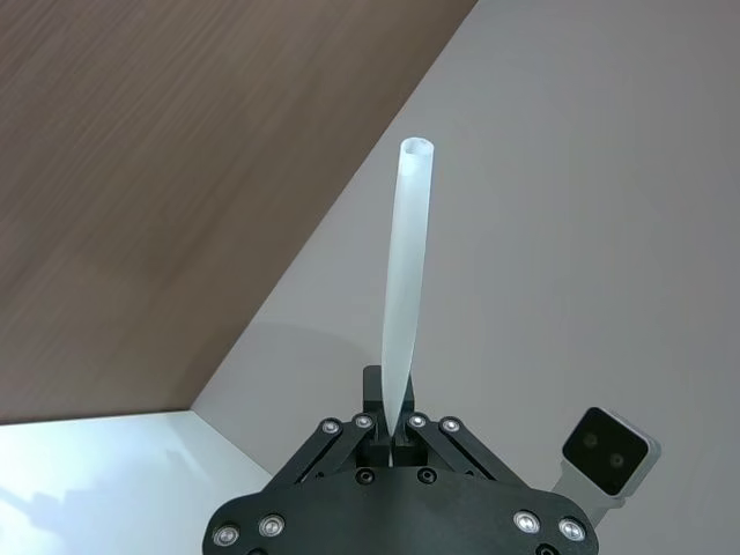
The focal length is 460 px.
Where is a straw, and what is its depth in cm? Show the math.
Position in the image: (405, 289)
Opposite edges: (390, 434), (417, 138)
Apparent span = √((417 - 390)² + (434 - 138)²) = 297 px
Physical span ≈ 10.3 cm
Depth = focal length × physical span / apparent span = 460 × 10.3 / 297 = 16.0 cm
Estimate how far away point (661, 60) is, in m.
0.695
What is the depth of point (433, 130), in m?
0.771
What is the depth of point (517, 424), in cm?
67.9
